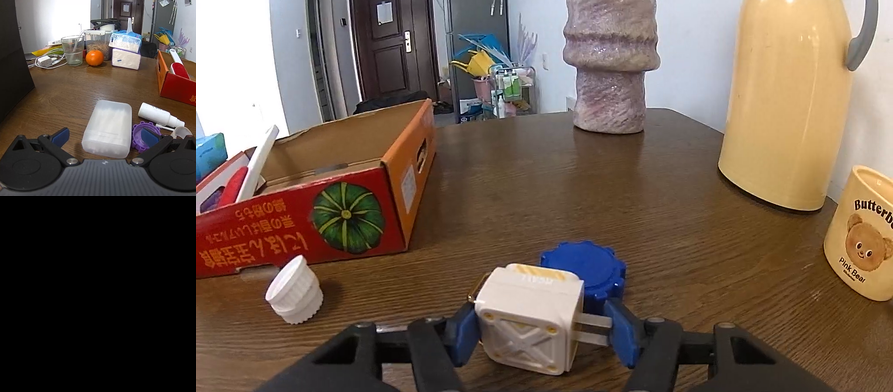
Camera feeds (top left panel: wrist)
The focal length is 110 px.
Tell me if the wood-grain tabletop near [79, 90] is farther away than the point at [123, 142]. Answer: Yes
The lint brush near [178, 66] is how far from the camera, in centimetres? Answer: 29 cm, roughly.
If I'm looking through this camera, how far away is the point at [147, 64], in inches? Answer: The depth is 16 in.
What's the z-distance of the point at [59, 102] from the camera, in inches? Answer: Roughly 10 in.
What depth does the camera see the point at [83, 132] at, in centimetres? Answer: 19 cm.
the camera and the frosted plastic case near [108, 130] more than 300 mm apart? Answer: No
